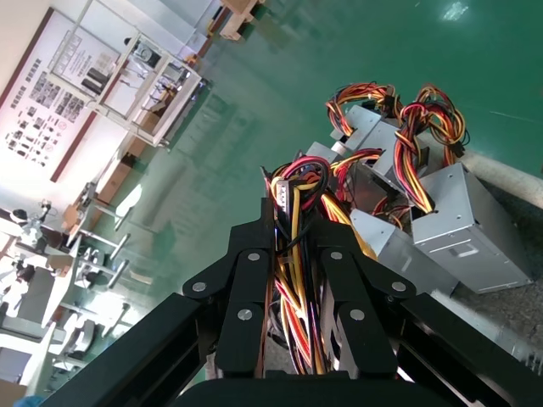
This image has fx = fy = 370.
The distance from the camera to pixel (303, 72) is 3.55 metres.
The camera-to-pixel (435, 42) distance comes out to 2.16 metres.
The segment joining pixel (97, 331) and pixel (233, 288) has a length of 5.27 metres.
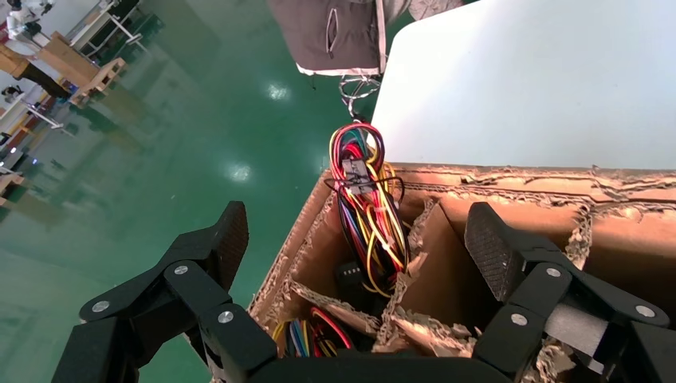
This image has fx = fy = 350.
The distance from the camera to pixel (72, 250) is 2.79 metres.
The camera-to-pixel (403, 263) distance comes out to 0.22 metres.
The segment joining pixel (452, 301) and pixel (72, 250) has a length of 3.41 metres.
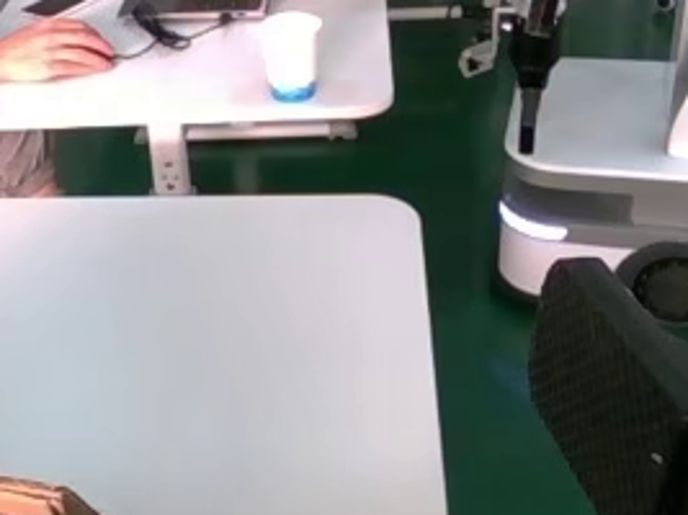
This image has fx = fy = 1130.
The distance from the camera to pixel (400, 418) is 0.86 metres.
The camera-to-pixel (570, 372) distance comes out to 0.16 metres.
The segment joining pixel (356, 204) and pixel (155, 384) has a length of 0.31 metres.
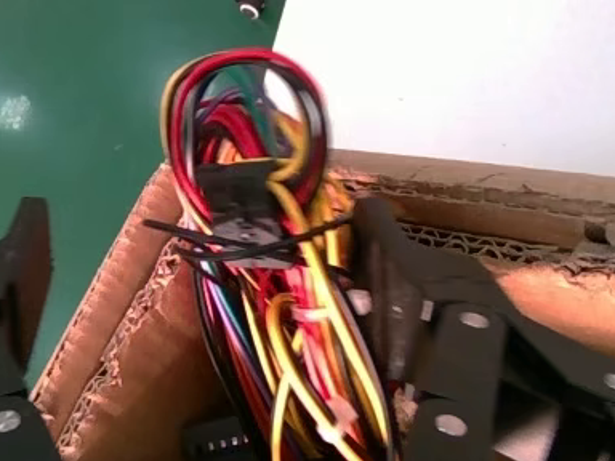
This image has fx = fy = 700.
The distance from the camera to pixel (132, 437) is 0.19 metres.
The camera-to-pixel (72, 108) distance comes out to 1.87 metres.
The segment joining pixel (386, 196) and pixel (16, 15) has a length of 2.36 metres.
